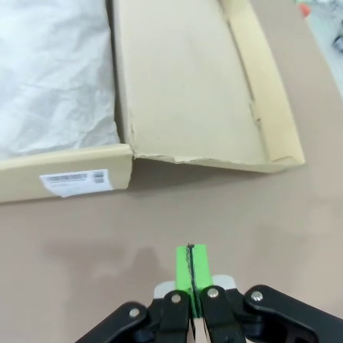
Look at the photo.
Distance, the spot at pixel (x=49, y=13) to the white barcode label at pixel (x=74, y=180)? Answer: 17.7 cm
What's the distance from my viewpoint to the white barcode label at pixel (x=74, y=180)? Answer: 20.3 cm
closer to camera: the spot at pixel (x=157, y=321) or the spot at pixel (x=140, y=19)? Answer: The spot at pixel (x=157, y=321)
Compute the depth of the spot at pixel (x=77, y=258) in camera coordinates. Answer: 25.6 cm
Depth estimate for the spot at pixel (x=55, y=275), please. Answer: 24.6 cm
